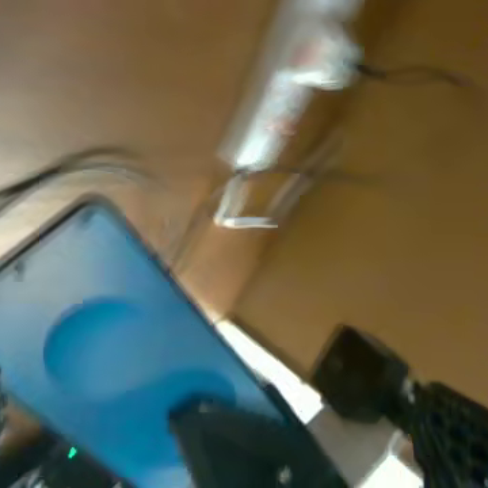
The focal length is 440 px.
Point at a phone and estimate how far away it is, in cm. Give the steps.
Pixel: (79, 316)
Opposite edges: (42, 422), (190, 299)
Size in the image = √((190 - 42)² + (422 - 299)²) = 192 px
True size ≈ 7.3 cm
Depth = focal length × true size / size in the image = 440 × 7.3 / 192 = 16.7 cm
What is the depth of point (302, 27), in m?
0.39
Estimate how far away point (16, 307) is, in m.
0.15
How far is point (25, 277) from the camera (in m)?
0.14
